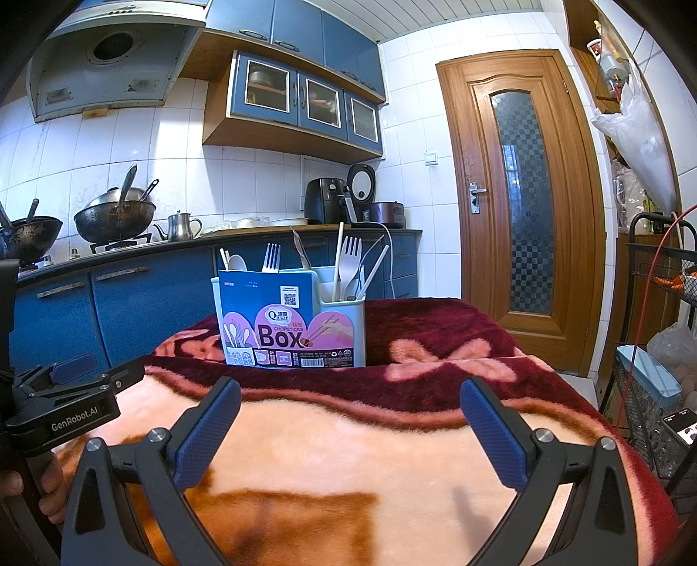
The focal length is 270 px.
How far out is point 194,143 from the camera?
3.161ft

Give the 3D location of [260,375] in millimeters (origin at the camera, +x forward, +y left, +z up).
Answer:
(283, 100, -82)

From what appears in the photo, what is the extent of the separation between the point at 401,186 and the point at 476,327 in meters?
1.445

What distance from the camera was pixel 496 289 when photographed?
4.319 feet

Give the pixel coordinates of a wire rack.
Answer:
(654, 348)

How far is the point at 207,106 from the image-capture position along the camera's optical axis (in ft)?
3.028

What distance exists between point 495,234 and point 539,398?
1320 millimetres

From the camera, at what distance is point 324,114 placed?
45.91 inches

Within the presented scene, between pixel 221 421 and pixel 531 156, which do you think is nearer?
pixel 221 421

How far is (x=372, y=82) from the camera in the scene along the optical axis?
4.283 ft

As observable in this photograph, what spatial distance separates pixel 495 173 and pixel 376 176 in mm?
800

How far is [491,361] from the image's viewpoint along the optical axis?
0.264 meters

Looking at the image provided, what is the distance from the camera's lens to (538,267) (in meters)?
1.147

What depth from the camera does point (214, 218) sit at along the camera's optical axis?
44.30 inches

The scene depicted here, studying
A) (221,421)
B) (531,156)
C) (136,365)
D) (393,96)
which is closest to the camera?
(221,421)

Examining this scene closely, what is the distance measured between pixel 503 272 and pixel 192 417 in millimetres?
1509

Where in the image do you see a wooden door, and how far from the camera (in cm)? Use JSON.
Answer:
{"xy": [527, 196], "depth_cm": 109.3}

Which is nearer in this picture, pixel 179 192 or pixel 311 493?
pixel 311 493

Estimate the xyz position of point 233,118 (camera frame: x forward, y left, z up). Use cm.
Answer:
(82.6, 47.5, 75.4)
